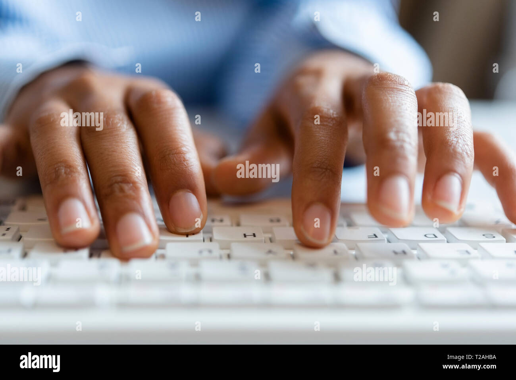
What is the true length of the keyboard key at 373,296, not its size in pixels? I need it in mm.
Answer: about 19mm
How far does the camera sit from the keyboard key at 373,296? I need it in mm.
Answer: about 148mm
